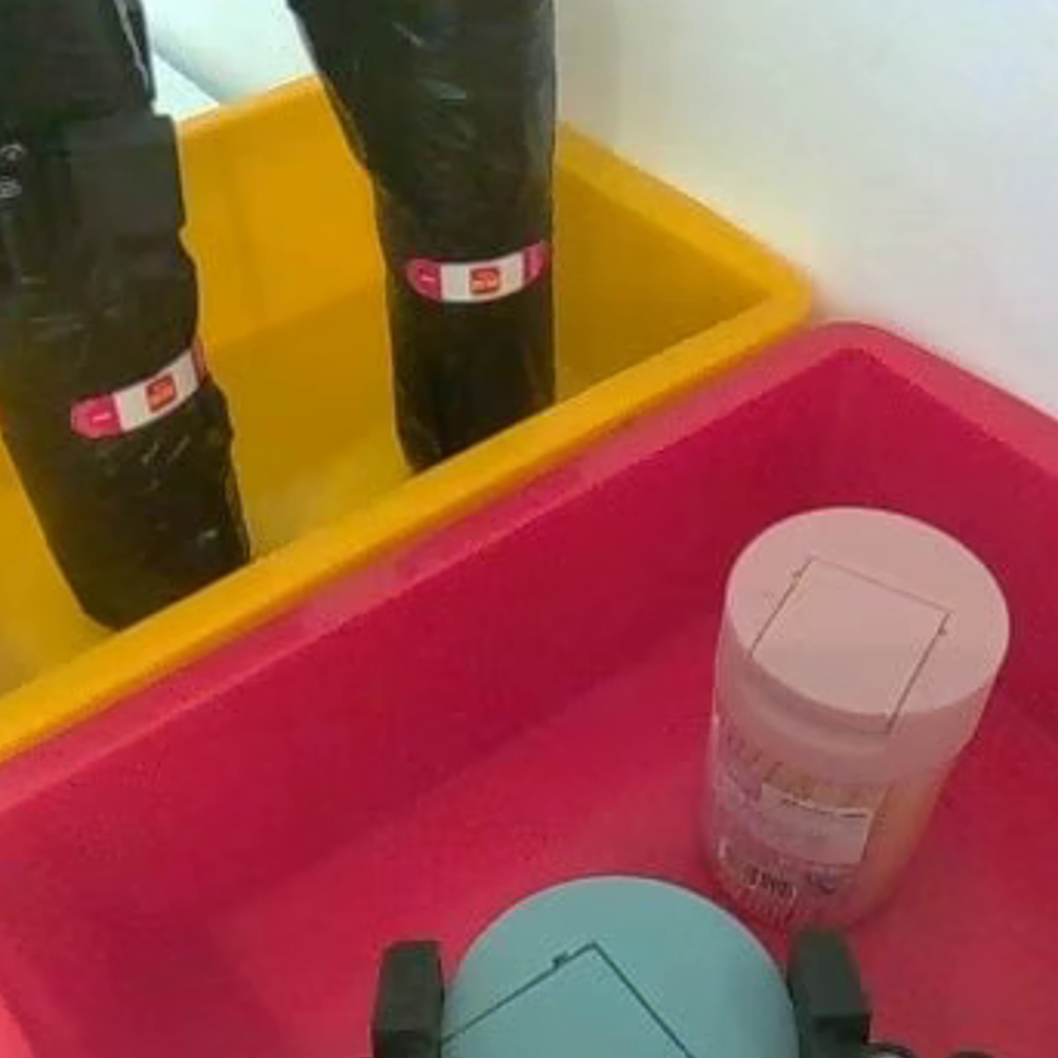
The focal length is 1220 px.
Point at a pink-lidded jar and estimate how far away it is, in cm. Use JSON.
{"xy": [849, 714], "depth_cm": 20.0}
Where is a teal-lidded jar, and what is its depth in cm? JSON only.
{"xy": [612, 1056], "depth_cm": 15.4}
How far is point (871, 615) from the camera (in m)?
0.211
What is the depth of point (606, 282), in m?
0.340
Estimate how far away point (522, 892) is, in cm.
26.6
